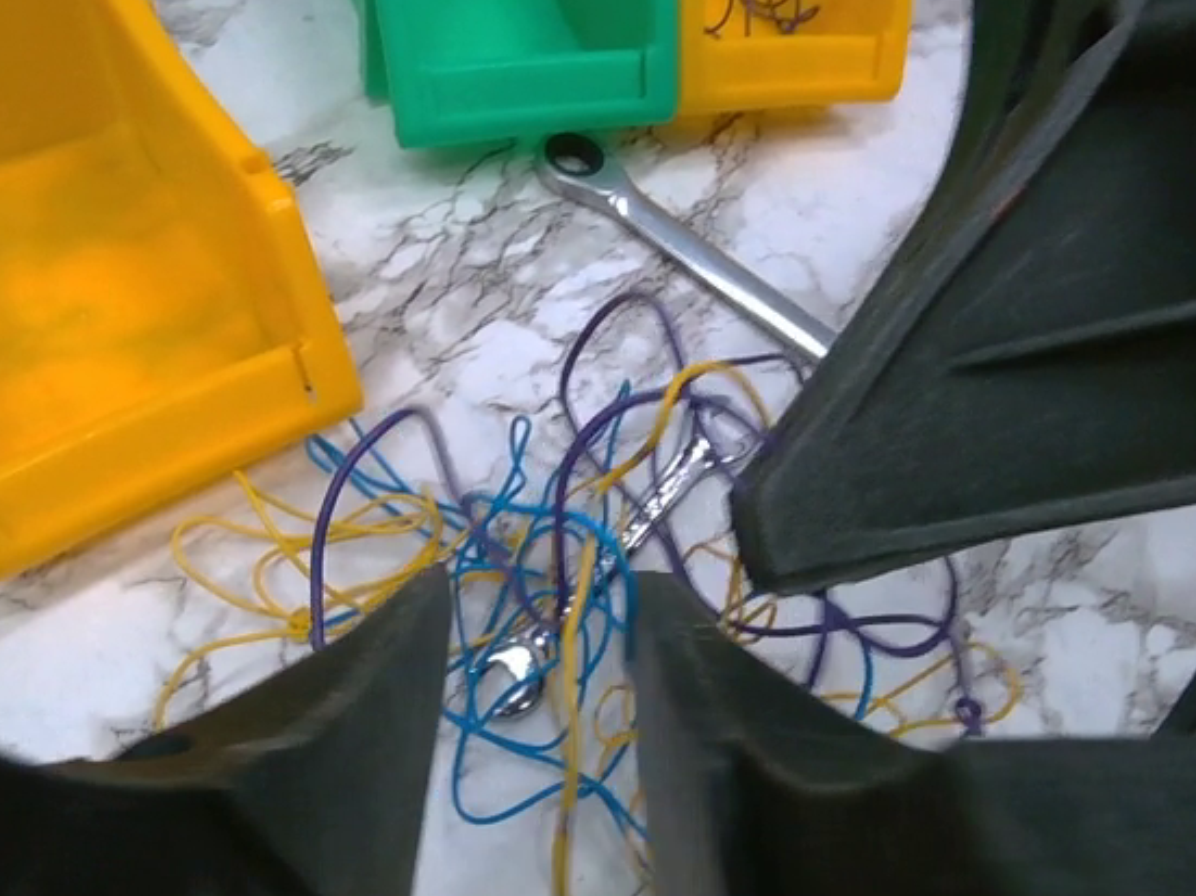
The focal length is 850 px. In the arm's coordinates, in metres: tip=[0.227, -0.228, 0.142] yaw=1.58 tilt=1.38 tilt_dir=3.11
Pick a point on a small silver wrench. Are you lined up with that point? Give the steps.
Small silver wrench: pixel (580, 172)
Where the gripper would land if lowered straight down: (479, 746)
Gap right in the picture ≈ 0.029 m
Gap up in the picture ≈ 0.235 m
Picture right, in the arm's axes = (cos(yaw), sin(yaw)) = (cos(1.58), sin(1.58)) = (-0.009, 1.000)
Picture up, in the arm's axes = (-sin(yaw), cos(yaw)) = (-1.000, -0.009)
Move = gap right · picture right + gap up · picture up = 0.029 · (-0.009, 1.000) + 0.235 · (-1.000, -0.009) = (-0.235, 0.027) m
Target = tip + move = (0.227, -0.228) + (-0.235, 0.027) = (-0.008, -0.201) m
Length of the move = √((-0.235)² + 0.027²) = 0.237 m
Lined up (within 0.02 m)? 0.237 ≥ 0.02, so no
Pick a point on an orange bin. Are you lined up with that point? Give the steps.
Orange bin: pixel (845, 5)
Where the gripper would land if lowered straight down: (479, 746)
Gap right in the picture ≈ 0.152 m
Gap up in the picture ≈ 0.343 m
Picture right, in the arm's axes = (cos(yaw), sin(yaw)) = (cos(1.58), sin(1.58)) = (-0.009, 1.000)
Picture up, in the arm's axes = (-sin(yaw), cos(yaw)) = (-1.000, -0.009)
Move = gap right · picture right + gap up · picture up = 0.152 · (-0.009, 1.000) + 0.343 · (-1.000, -0.009) = (-0.344, 0.149) m
Target = tip + move = (0.227, -0.228) + (-0.344, 0.149) = (-0.117, -0.079) m
Length of the move = √((-0.344)² + 0.149²) = 0.375 m
Lined up (within 0.02 m)? 0.375 ≥ 0.02, so no
